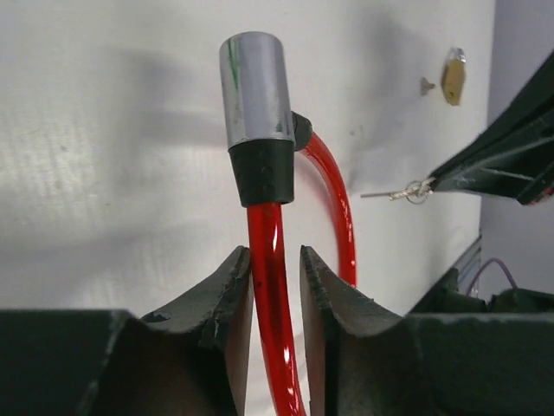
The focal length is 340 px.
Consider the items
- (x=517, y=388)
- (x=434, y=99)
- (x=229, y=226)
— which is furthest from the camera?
(x=434, y=99)

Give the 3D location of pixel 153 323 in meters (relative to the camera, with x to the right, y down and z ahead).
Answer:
(-0.025, 0.023, 0.068)

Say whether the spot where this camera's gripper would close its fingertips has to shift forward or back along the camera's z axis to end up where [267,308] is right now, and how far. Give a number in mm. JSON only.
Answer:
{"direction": "back", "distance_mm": 30}

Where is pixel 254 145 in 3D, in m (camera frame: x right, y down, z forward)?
(-0.008, -0.022, 0.113)

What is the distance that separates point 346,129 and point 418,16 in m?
0.191

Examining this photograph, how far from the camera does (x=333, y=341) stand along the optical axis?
58 mm

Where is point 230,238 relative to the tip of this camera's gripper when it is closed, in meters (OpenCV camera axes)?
(-0.028, -0.002, 0.051)

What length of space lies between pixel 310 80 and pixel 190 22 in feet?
0.325

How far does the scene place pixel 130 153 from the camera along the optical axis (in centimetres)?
15.1

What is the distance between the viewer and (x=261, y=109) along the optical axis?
11.4cm

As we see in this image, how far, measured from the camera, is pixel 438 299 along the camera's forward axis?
50.6 centimetres

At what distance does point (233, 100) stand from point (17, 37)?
0.079 meters

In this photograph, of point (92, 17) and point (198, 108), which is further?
point (198, 108)

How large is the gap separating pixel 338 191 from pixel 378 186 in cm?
9.7

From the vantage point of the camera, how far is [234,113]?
117mm

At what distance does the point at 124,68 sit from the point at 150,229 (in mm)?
72

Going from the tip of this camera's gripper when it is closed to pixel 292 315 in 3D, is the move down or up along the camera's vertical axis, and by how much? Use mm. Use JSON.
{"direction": "down", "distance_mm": 59}

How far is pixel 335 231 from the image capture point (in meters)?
0.285

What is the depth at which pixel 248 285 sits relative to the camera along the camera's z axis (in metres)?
0.113

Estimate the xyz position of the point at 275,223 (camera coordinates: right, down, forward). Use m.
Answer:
(-0.001, 0.004, 0.118)

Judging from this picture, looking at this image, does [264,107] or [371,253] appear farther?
[371,253]

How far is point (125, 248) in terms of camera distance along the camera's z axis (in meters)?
0.154

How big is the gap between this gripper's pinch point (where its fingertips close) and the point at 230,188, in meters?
0.062

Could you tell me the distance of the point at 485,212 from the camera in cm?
73.0

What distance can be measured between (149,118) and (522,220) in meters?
0.778

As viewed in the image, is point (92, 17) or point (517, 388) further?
point (92, 17)

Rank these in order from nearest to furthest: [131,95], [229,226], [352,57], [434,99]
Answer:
[131,95] → [229,226] → [352,57] → [434,99]
